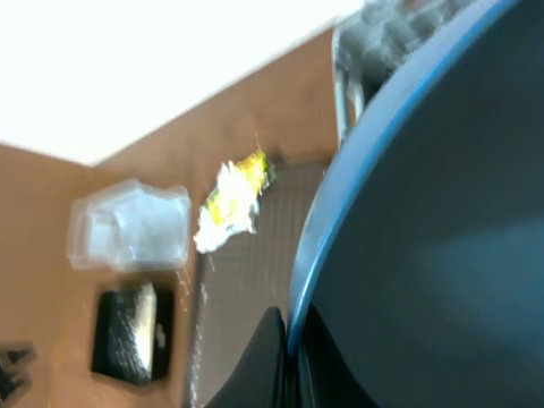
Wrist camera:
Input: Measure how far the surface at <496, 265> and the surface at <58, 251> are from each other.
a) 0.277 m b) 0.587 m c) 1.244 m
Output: c
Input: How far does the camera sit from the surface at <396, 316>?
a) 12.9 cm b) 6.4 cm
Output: a
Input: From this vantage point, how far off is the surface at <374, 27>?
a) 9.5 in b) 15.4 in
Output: b
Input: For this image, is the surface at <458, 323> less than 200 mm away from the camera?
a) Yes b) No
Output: a
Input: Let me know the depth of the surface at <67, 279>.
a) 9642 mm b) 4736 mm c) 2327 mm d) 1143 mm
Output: d
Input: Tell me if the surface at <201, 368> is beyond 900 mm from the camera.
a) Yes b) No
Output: b
